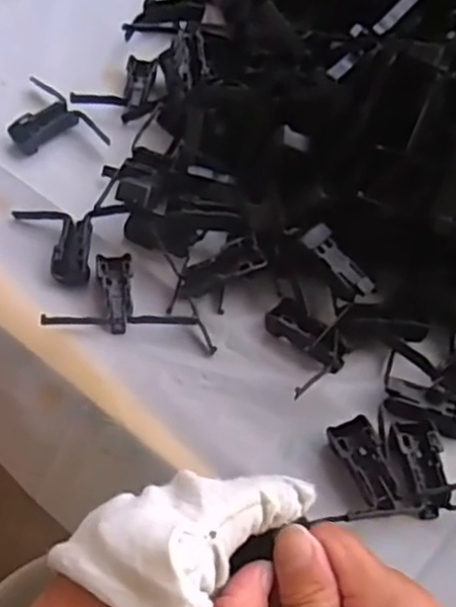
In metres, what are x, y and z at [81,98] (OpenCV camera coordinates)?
(-0.100, -0.136, 0.483)

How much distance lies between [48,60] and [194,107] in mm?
153

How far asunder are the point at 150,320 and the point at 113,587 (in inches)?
7.79

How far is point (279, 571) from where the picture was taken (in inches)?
10.22

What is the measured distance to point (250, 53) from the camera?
482 millimetres

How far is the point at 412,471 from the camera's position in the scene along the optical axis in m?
0.346

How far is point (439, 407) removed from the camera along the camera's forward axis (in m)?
0.368

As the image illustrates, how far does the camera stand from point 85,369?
368 millimetres

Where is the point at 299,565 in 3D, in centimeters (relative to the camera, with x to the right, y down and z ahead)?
(2.7, 9.9, 25.6)

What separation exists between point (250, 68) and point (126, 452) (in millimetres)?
261

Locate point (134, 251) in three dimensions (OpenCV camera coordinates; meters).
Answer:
(-0.058, -0.030, 0.427)

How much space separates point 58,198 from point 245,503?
26.0 cm

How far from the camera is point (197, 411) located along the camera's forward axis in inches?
14.17

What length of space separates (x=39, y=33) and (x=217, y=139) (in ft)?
0.638

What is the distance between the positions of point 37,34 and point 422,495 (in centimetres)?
42.3

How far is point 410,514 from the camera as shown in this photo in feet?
1.129

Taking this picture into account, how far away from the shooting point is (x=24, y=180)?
449 mm

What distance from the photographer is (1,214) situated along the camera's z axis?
0.430 m
